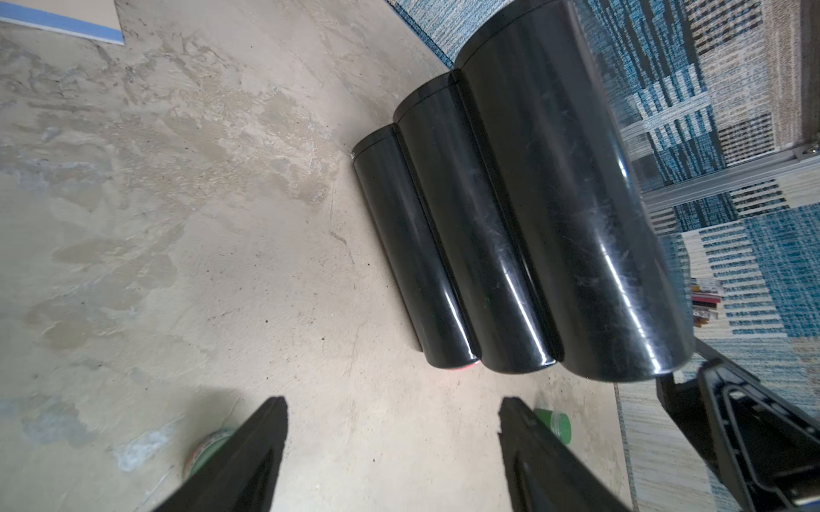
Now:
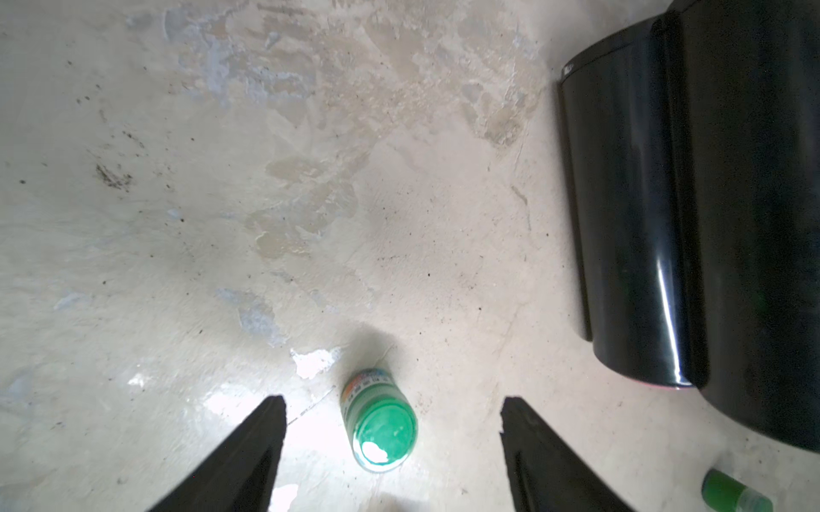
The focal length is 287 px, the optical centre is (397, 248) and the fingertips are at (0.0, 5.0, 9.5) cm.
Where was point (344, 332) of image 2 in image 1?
[177, 402]
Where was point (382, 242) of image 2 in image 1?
[211, 302]
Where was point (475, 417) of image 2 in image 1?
[338, 440]
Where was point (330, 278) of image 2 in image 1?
[152, 351]
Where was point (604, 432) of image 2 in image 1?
[453, 411]
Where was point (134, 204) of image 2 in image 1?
out of view
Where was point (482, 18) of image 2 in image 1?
[278, 111]
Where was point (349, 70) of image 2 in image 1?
[151, 155]
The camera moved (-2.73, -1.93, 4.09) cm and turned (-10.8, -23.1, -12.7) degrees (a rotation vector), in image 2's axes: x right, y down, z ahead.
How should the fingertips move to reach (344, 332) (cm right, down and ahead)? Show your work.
In image 1: (177, 402)
Lens distortion: small
With the camera's turn undone = (177, 402) rotated by (10.8, 23.1, 12.7) degrees = (315, 289)
Shift in y = 289 - 332 = -43 px
Pixels from centre = 289 - 248 = 41 px
Depth = (focal length × move down - pixels from centre × move ahead) / shift = (287 × (-1.93) - 41 × 4.09) / (-43) = (-553.91 - 167.69) / (-43) = -721.6 / (-43) = 16.8 cm
Right of the camera ≈ -3.1 cm
Down from the camera ≈ 4.6 cm
From the fingertips = (right, down, depth) - fingertips = (-3.1, 4.6, 16.8) - (0.0, 5.0, 9.5) = (-3.1, -0.4, 7.3) cm
Would closing now pinch that exact spot? no
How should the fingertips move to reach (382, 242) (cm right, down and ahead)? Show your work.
In image 1: (211, 302)
Lens distortion: small
With the camera's turn undone = (211, 302) rotated by (10.8, 23.1, 12.7) degrees = (347, 219)
Shift in x = 347 - 382 = -35 px
Pixels from centre = 347 - 397 = -50 px
Depth = (focal length × move right - pixels from centre × move ahead) / shift = (287 × (-2.73) - (-50) × 4.09) / (-35) = (-783.51 - (-204.5)) / (-35) = -579.01 / (-35) = 16.5 cm
Right of the camera = (x - centre x) × depth / focal length = (382 - 397) × 16.5 / 287 = -0.9 cm
Down from the camera = (y - centre y) × depth / focal length = (242 - 248) × 16.5 / 287 = -0.3 cm
From the fingertips = (right, down, depth) - fingertips = (-0.9, -0.3, 16.5) - (0.0, 5.0, 9.5) = (-0.9, -5.3, 7.0) cm
Would closing now pinch that exact spot? no
